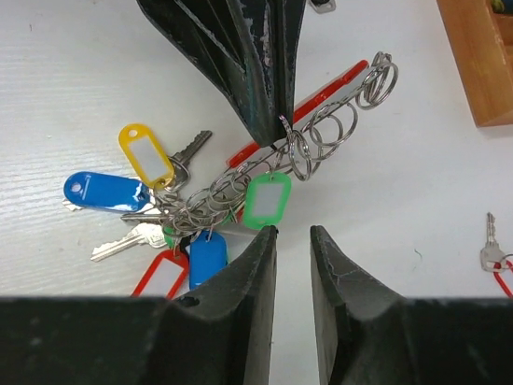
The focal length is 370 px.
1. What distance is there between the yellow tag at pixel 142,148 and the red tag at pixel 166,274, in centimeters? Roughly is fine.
8
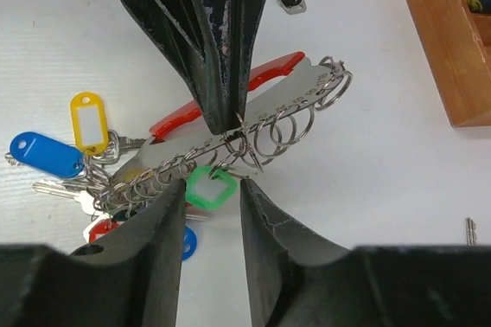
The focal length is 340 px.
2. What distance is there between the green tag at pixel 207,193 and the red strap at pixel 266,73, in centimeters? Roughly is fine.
8
